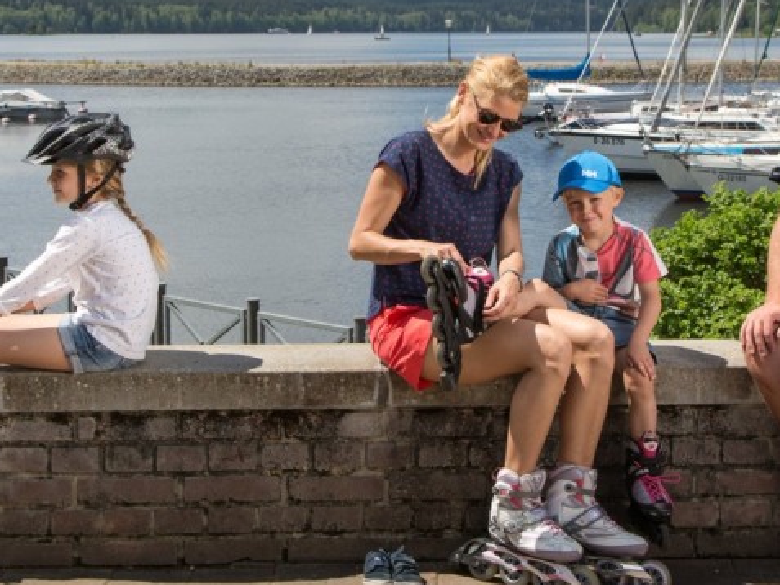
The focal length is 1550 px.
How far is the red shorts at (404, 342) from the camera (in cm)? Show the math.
Edges: (415, 305), (415, 390)
Physical span: about 30.0 cm
Apparent span = 390 - 305 = 85 px
Depth = focal length * physical span / apparent span = 1550 * 30.0 / 85 = 547.1 cm
